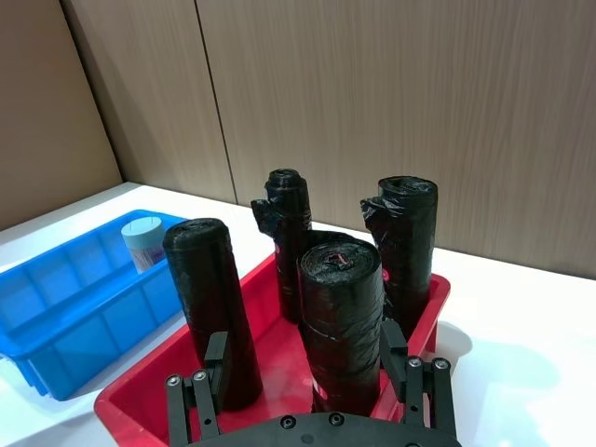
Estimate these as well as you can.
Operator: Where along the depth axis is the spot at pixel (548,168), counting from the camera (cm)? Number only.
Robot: 38.0
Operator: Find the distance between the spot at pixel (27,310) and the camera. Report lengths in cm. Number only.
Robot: 43.9
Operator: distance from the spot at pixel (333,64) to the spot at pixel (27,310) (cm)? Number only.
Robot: 48.7
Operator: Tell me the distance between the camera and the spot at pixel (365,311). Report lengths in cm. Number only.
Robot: 19.1
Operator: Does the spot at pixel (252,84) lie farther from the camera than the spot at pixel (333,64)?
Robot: yes
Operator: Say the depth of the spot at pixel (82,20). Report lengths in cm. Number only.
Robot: 73.3
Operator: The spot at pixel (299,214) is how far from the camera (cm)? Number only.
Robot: 33.5
